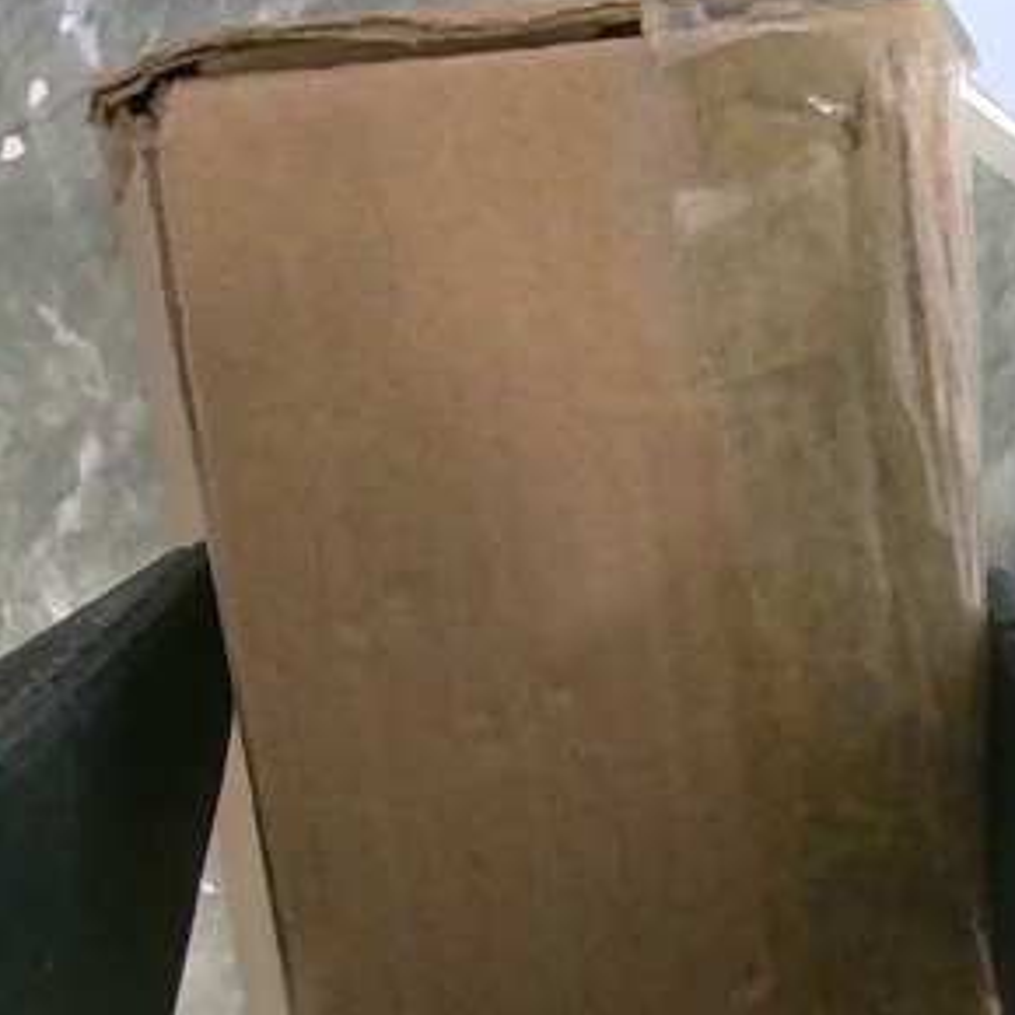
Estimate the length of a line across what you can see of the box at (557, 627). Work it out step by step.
Physical size ≈ 5.8 cm
Edges: (229, 649), (983, 600)
Size in the image = √((983 − 229)² + (649 − 600)²) = 756 px
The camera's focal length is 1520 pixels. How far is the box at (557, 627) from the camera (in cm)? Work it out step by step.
Distance from the camera = focal length × physical size / size in the image = 1520 × 5.8 / 756 = 11.7 cm
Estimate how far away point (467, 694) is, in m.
0.111
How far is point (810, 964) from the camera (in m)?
0.118
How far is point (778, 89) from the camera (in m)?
0.112
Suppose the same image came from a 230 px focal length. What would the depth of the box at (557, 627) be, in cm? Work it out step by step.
Distance from the camera = focal length × physical size / size in the image = 230 × 5.8 / 756 = 1.8 cm
